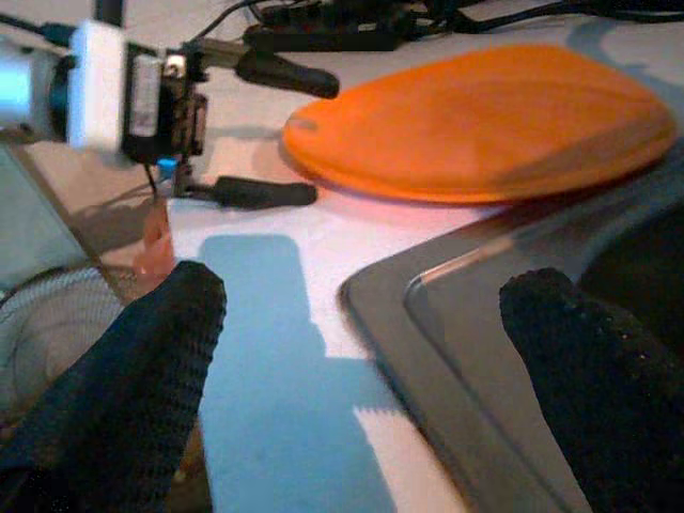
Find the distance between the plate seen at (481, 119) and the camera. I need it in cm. 30
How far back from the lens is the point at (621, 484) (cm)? 6
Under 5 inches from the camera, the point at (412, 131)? no
